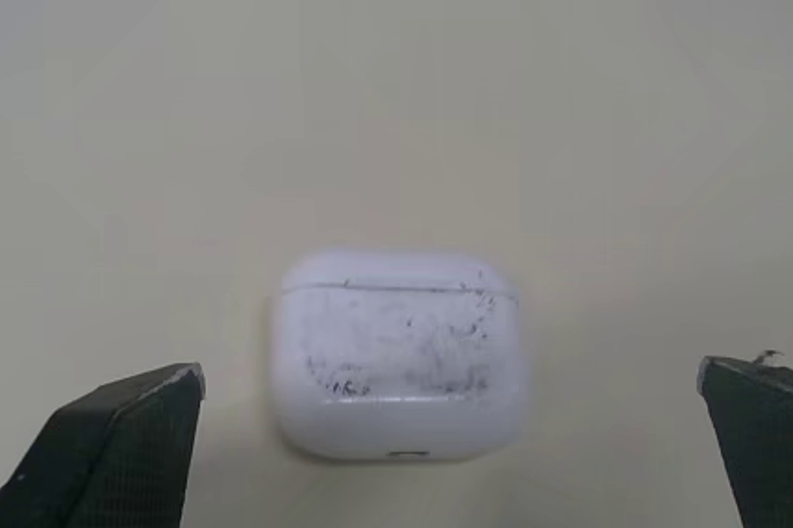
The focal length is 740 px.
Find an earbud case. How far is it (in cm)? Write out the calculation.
Pixel: (401, 356)
Edge pixels: (269, 356), (525, 356)
Apparent size = 525 − 269 = 256 px
True size ≈ 4.9 cm
Distance from the camera = focal length × true size ÷ apparent size = 740 × 4.9 ÷ 256 = 14.2 cm
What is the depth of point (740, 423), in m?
0.090
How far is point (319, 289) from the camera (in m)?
0.141
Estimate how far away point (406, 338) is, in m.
0.138
